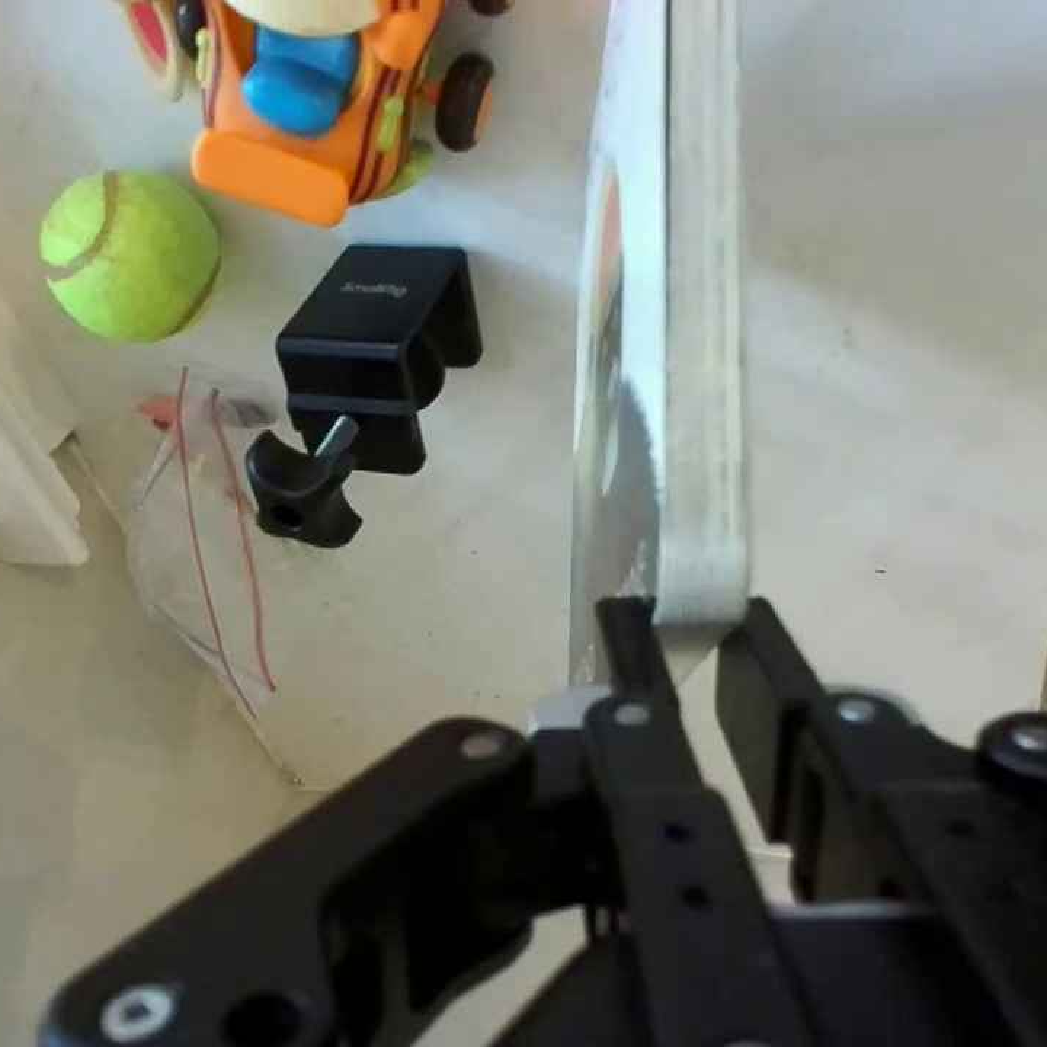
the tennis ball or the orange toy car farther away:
the tennis ball
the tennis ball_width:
6.5 centimetres
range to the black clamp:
36.1 centimetres
